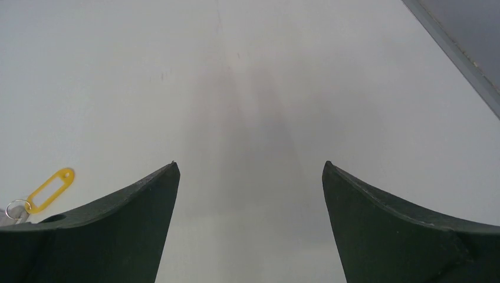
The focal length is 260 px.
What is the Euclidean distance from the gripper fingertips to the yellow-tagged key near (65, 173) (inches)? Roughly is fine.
8
